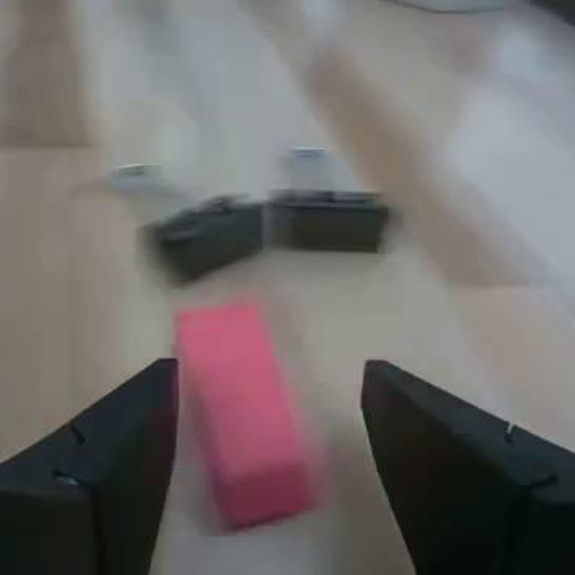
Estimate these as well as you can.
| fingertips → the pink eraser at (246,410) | 1 cm. |
